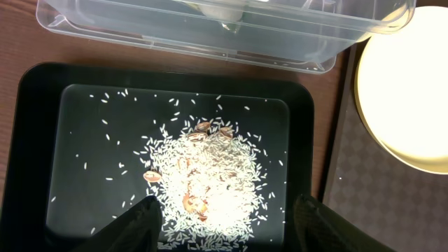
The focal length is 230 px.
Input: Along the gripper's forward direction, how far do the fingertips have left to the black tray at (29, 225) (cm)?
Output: 8.0 cm
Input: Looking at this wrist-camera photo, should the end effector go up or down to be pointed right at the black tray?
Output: down
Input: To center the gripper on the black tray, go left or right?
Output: left
